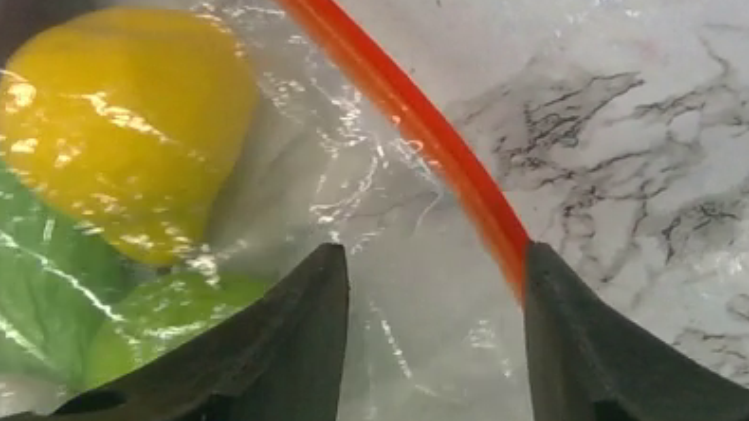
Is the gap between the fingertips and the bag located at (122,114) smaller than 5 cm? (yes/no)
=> No.
